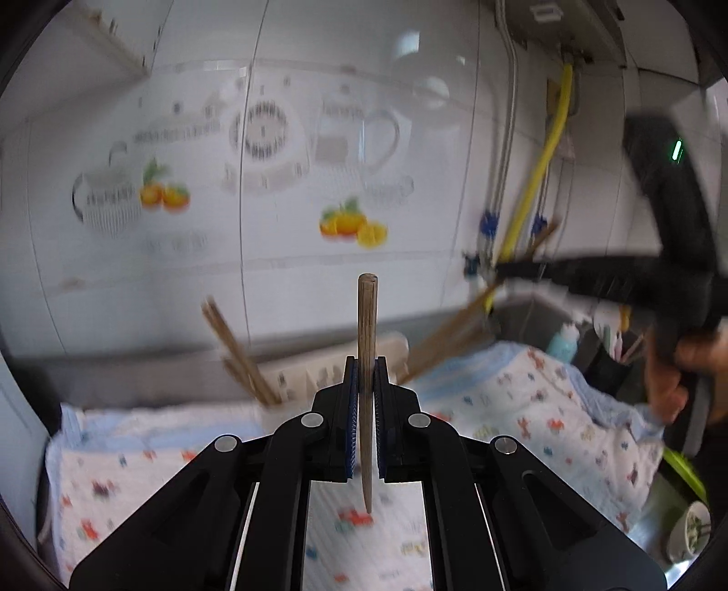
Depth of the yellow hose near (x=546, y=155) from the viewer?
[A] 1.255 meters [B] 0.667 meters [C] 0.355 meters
C
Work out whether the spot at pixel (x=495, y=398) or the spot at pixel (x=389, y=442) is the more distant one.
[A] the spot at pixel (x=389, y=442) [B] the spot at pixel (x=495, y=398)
B
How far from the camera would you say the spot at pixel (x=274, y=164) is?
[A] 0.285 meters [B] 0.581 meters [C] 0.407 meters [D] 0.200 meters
A
